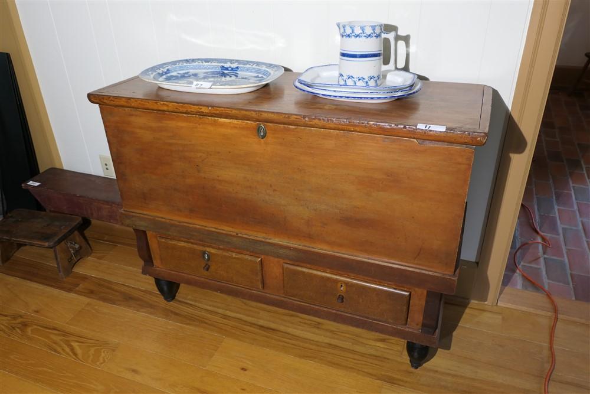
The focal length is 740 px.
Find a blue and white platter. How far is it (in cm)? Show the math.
Pixel: (213, 75)
Edge pixels: (140, 76), (284, 71)
Size in the image = sqrt((284 - 140)^2 + (76 - 71)^2) = 144 px
Actual size: about 45.6 cm
Depth = focal length * actual size / size in the image = 740 * 45.6 / 144 = 234.3 cm
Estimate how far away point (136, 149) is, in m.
2.293
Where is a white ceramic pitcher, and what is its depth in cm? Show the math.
Pixel: (362, 52)
Edge pixels: (358, 85), (366, 20)
Size in the image = sqrt((366 - 358)^2 + (85 - 20)^2) = 65 px
Actual size: about 18.3 cm
Depth = focal length * actual size / size in the image = 740 * 18.3 / 65 = 208.3 cm
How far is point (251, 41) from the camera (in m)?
2.489
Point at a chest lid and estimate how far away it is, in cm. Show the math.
Pixel: (324, 113)
Edge pixels: (88, 95), (489, 116)
Size in the image = sqrt((489 - 88)^2 + (116 - 95)^2) = 402 px
Actual size: about 112.6 cm
Depth = focal length * actual size / size in the image = 740 * 112.6 / 402 = 207.3 cm
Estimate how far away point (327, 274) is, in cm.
228.5
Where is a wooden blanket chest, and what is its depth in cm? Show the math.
Pixel: (301, 196)
Edge pixels: (115, 166), (460, 222)
Size in the image = sqrt((460 - 115)^2 + (222 - 166)^2) = 350 px
Actual size: about 103.0 cm
Depth = focal length * actual size / size in the image = 740 * 103.0 / 350 = 217.8 cm
